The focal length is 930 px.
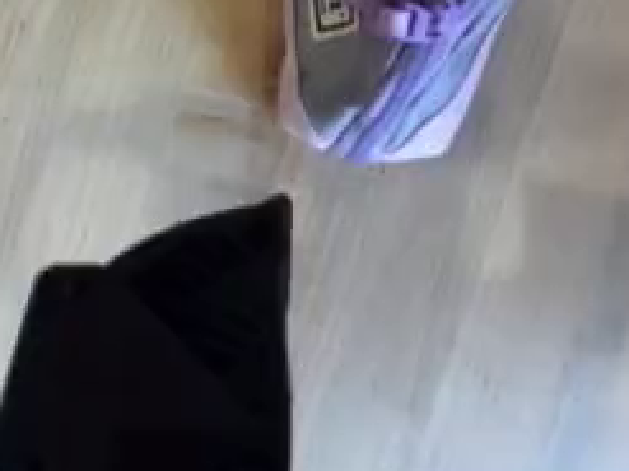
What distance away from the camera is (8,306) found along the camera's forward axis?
0.386 meters

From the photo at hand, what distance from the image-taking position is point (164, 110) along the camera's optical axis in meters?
0.380

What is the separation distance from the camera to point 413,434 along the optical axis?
39.0 cm

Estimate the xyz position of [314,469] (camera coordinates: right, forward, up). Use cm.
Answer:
(0.0, 39.1, -9.7)

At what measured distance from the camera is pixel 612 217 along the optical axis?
384mm

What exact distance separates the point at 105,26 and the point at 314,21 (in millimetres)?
99

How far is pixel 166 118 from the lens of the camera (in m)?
0.380

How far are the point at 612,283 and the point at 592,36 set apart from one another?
10.2 cm

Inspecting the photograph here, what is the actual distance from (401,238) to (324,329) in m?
0.049

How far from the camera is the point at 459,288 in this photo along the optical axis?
0.386 meters

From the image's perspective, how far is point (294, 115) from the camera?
0.374 m

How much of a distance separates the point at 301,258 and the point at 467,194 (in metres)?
0.073

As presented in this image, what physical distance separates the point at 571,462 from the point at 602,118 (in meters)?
0.142

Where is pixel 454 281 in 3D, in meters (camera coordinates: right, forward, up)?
(0.058, 0.385, -0.019)

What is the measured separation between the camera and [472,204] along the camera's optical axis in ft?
1.256

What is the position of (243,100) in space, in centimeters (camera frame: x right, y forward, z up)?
(-3.0, 38.0, 5.6)

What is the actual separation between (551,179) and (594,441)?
0.359 ft

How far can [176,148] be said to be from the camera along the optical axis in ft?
1.251
